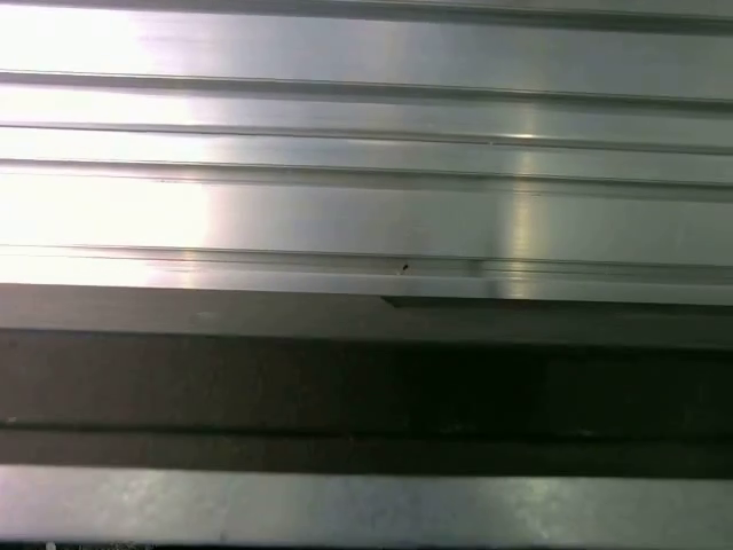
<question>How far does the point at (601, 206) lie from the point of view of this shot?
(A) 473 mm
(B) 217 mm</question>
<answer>(B)</answer>
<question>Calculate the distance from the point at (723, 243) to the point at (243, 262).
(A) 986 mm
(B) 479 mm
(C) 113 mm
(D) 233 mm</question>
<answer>(D)</answer>
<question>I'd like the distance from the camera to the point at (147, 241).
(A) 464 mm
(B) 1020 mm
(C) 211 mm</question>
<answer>(C)</answer>
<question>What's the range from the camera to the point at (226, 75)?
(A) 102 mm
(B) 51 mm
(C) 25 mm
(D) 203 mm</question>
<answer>(D)</answer>
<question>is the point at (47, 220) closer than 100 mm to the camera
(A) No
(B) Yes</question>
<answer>(A)</answer>
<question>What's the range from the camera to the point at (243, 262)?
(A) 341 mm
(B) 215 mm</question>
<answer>(B)</answer>
